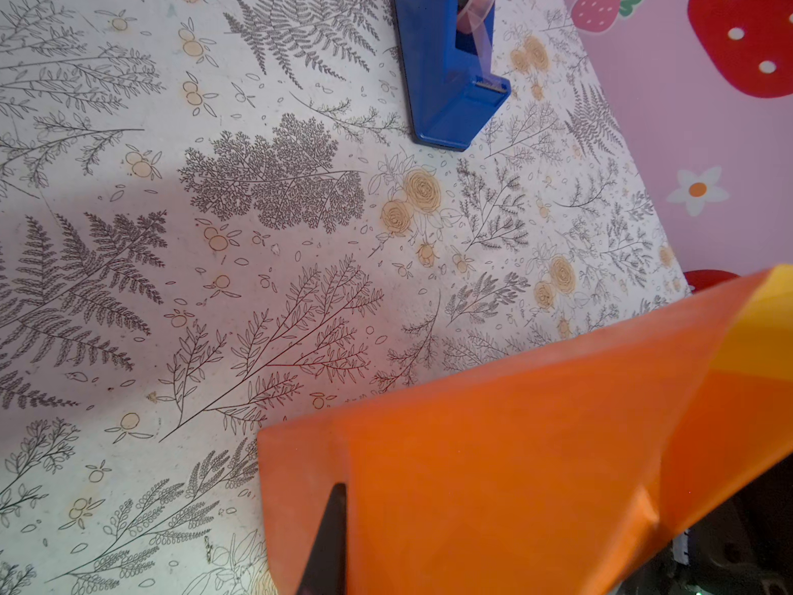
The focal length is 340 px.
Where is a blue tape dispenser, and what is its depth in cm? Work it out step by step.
Location: (456, 94)
Edge pixels: (403, 71), (490, 60)
Size in pixels = sqrt((490 - 403)^2 + (71 - 60)^2) = 88 px
Actual size: about 7.4 cm
Distance = focal length * actual size / size in pixels = 340 * 7.4 / 88 = 28.6 cm
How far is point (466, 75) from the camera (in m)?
0.255
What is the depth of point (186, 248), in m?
0.214
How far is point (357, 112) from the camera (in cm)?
28.9
